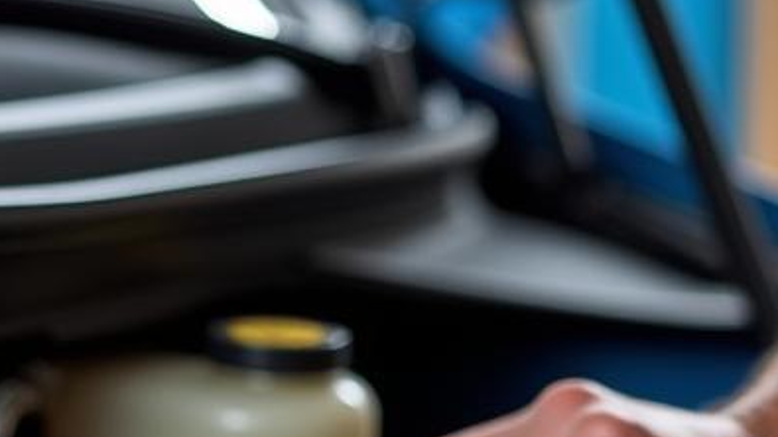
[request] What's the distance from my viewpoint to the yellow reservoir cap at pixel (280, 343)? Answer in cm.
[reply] 176.0 centimeters
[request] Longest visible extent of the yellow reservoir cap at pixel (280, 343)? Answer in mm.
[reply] 55 millimeters
